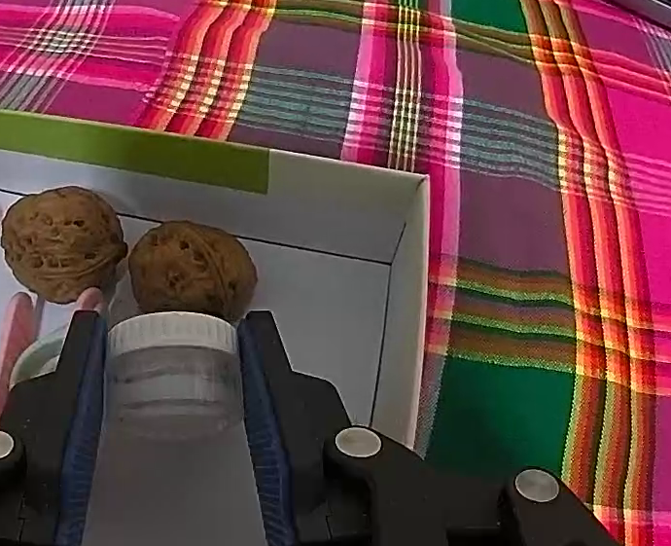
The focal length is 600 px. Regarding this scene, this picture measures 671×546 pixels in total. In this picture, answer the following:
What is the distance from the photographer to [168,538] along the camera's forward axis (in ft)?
0.386

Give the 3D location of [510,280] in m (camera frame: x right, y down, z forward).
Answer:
(0.050, 0.003, 0.166)

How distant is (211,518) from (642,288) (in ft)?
0.454

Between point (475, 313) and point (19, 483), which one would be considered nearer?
point (19, 483)

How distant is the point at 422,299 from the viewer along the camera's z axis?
11.8 cm

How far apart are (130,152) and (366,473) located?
3.86 inches

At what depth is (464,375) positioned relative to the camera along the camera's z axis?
0.149 metres

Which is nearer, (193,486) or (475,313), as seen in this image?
(193,486)

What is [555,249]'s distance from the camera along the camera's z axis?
174mm

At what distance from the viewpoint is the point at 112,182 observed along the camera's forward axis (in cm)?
14.6

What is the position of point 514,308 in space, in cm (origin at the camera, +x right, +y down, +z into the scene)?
(5.0, 1.1, 16.2)

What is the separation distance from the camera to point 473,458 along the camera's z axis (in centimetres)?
13.7

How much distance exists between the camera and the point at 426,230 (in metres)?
0.127

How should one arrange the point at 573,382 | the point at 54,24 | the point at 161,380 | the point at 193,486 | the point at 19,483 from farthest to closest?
the point at 54,24
the point at 573,382
the point at 193,486
the point at 161,380
the point at 19,483

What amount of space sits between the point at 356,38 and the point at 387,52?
1.4 cm

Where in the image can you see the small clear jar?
[171, 370]

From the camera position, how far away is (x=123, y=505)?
12.0 cm

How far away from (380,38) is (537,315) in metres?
0.124
